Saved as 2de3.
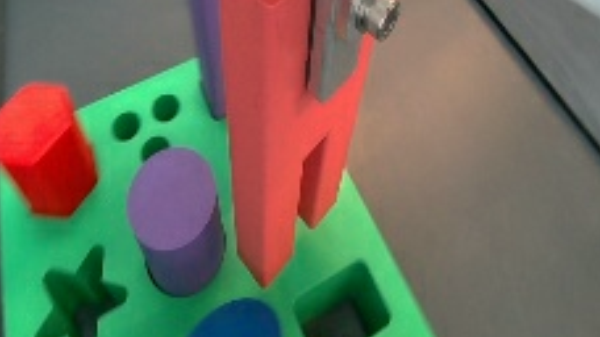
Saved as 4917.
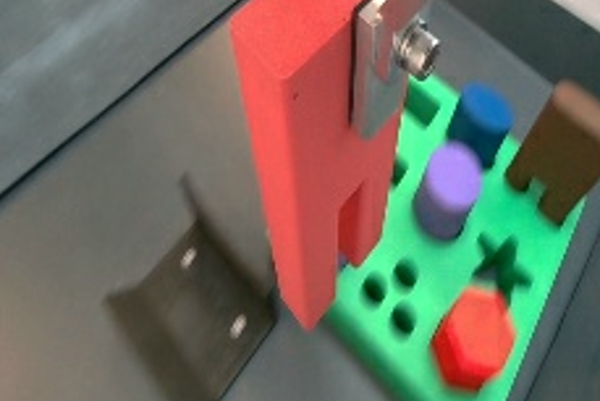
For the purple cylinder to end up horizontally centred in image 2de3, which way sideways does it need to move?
right
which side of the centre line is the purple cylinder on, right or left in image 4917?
right
